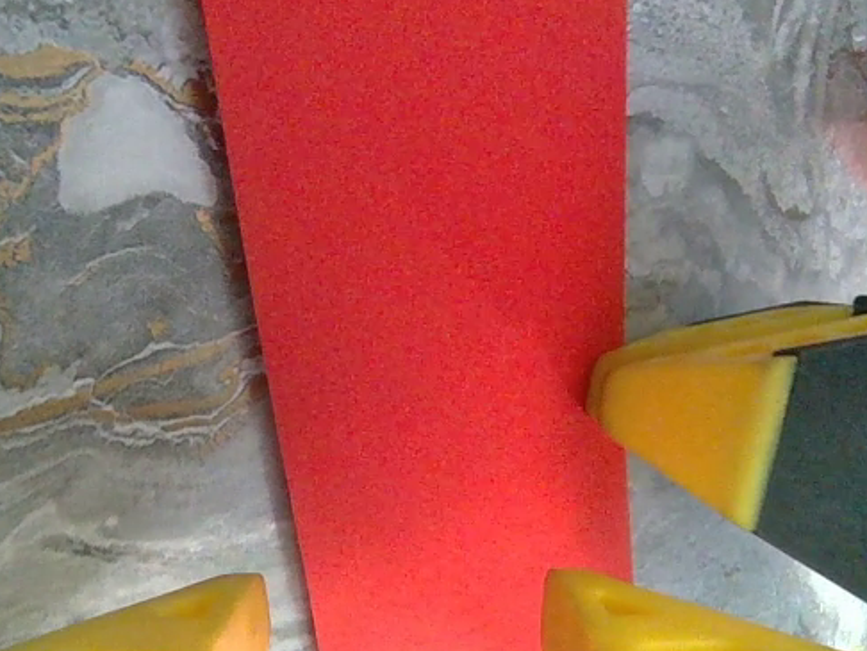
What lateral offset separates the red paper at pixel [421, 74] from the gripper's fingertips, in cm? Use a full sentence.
The lateral shift required before the jaws line up with the red paper at pixel [421, 74] is 0.3 cm to the right.

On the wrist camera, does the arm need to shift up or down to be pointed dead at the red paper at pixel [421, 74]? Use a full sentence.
Aiming the end effector at the red paper at pixel [421, 74] requires, in the camera image, a move up.

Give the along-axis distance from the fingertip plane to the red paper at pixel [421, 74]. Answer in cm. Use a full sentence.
Counting only the direction the gripper points, the red paper at pixel [421, 74] is ahead of the jaw tips by 6.1 cm.

